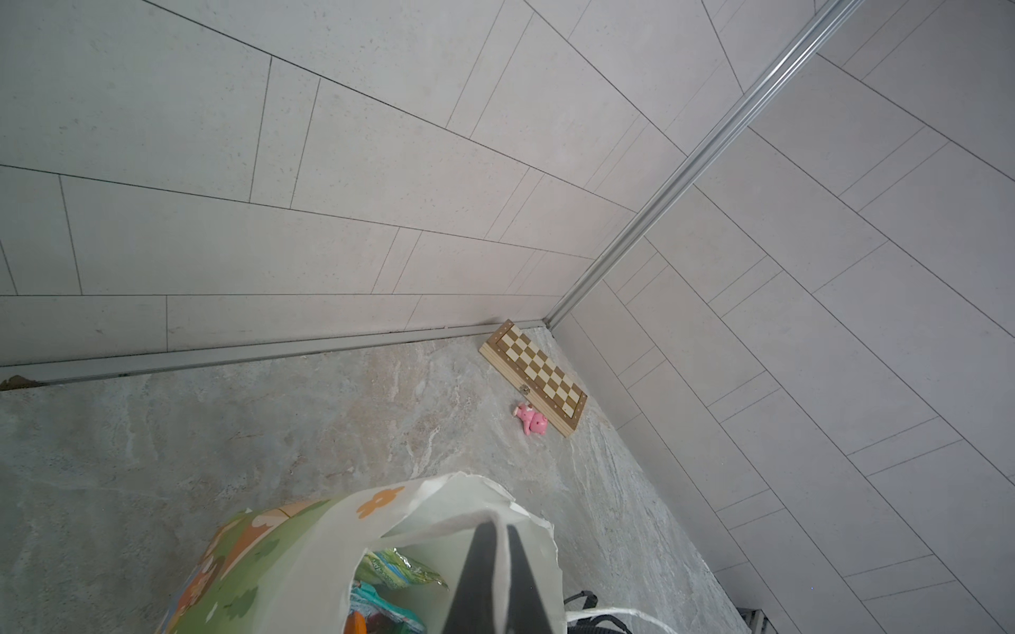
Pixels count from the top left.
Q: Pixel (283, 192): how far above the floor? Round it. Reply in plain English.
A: Measured up from the floor, pixel (283, 192) is at 0.21 m.
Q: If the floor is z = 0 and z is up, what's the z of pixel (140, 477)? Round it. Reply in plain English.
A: Relative to the floor, the height of pixel (140, 477) is 0.00 m.
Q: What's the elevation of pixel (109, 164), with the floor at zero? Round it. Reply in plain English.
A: Pixel (109, 164) is 0.21 m above the floor.
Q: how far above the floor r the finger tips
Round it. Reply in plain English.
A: To bring its tips level with the floor, the hand must descend 0.36 m.
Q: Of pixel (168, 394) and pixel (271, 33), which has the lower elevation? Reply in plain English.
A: Of pixel (168, 394) and pixel (271, 33), pixel (168, 394) is lower.
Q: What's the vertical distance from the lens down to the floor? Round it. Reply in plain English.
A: The lens's height over the floor is 0.45 m.
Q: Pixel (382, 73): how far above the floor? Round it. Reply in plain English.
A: Relative to the floor, the height of pixel (382, 73) is 0.35 m.
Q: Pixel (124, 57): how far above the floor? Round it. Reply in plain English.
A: Measured up from the floor, pixel (124, 57) is at 0.29 m.
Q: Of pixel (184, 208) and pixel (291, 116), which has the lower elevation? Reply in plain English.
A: The one that's lower is pixel (184, 208).
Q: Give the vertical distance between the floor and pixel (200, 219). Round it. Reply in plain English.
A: Measured up from the floor, pixel (200, 219) is at 0.17 m.
